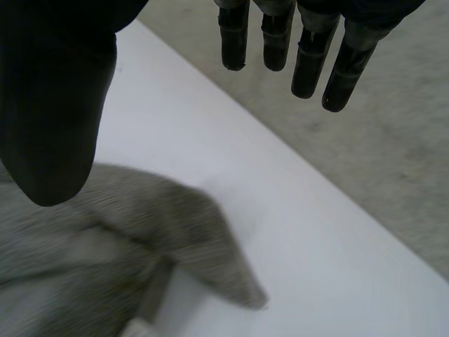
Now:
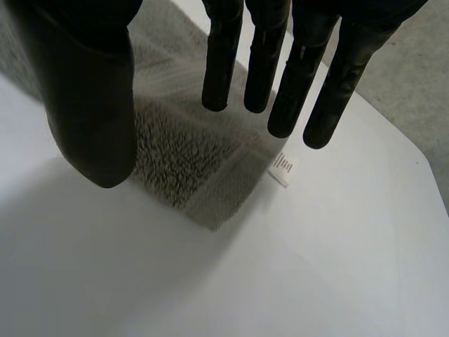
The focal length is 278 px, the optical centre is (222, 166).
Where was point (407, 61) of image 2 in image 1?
[428, 199]
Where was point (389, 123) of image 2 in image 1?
[414, 258]
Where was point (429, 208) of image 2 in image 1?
out of view
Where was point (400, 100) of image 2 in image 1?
[425, 233]
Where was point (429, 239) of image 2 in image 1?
out of view
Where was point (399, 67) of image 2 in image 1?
[420, 203]
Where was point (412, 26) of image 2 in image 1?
[429, 169]
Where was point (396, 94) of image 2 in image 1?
[419, 228]
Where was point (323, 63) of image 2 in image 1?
[341, 191]
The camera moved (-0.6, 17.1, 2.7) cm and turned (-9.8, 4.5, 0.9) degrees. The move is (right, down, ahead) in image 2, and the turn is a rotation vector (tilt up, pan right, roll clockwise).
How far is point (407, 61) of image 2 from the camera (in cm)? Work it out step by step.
Match in image 1: (428, 199)
Lens distortion: small
Corrected for the turn = (428, 199) rotated by (9.8, -4.5, -0.9) degrees = (395, 148)
Disparity in y = 148 - 61 = 87 px
Pixels from centre = 148 - 166 = -18 px
Depth = (focal length * move down - pixels from centre * move ahead) / disparity = (278 * 17.1 - (-18) * 2.7) / 87 = (4753.8 - (-48.6)) / 87 = 4802.4 / 87 = 55.2 cm
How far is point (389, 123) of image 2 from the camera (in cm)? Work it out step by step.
Match in image 1: (414, 258)
Lens distortion: small
Corrected for the turn = (414, 258) rotated by (9.8, -4.5, -0.9) degrees = (378, 202)
Disparity in y = 202 - 123 = 79 px
Pixels from centre = 202 - 166 = 36 px
Depth = (focal length * move down - pixels from centre * move ahead) / disparity = (278 * 17.1 - 36 * 2.7) / 79 = (4753.8 - 97.2) / 79 = 4656.6 / 79 = 58.9 cm
